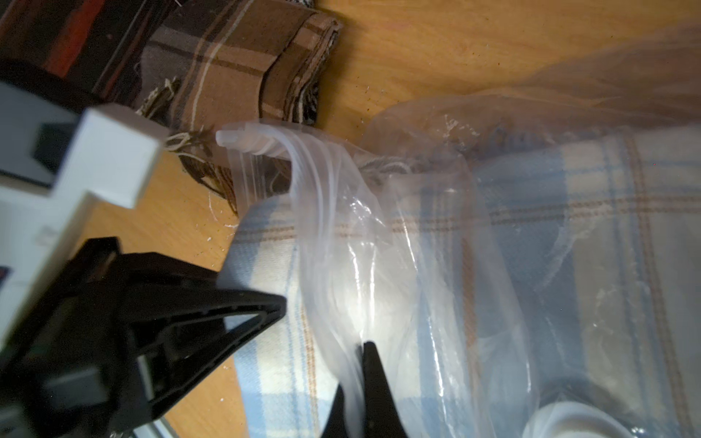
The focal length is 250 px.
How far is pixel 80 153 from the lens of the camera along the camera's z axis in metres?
0.085

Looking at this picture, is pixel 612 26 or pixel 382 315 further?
pixel 612 26

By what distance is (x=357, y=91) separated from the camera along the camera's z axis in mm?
335

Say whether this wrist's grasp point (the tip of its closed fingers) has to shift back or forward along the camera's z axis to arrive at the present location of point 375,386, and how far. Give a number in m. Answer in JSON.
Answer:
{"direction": "back", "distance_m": 0.023}

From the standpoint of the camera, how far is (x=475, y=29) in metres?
0.305

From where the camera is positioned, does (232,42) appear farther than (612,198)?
Yes

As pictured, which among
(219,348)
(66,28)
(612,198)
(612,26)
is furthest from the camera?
(66,28)

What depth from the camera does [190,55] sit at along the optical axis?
0.342 meters

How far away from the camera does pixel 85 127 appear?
0.272 feet

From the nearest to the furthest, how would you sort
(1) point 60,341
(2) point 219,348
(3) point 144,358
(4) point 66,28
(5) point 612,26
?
(1) point 60,341 → (3) point 144,358 → (2) point 219,348 → (5) point 612,26 → (4) point 66,28

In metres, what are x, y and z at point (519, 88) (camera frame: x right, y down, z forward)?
(0.190, -0.136, 0.277)

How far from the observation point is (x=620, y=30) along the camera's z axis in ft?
0.856

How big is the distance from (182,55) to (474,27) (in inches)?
15.56

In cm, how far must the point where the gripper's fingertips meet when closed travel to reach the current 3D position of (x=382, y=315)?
7.2

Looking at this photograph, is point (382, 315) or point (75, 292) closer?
point (75, 292)

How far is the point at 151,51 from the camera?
0.360 metres

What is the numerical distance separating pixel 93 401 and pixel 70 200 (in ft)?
0.224

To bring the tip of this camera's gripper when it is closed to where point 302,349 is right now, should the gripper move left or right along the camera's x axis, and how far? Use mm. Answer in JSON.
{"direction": "left", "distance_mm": 31}

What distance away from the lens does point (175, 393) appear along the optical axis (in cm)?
12.3

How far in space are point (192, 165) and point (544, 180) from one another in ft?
1.334

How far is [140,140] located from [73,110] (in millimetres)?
18

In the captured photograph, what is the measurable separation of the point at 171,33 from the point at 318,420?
486 mm

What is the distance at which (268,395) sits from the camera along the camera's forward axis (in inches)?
6.14

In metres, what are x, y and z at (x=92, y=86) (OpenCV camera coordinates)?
(-0.474, -0.223, 0.448)

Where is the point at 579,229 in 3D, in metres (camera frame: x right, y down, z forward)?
(0.148, 0.007, 0.159)

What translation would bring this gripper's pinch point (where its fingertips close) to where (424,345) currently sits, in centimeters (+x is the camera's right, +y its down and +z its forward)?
(4.7, 2.6, 6.4)

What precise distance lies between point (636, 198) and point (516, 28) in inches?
9.63
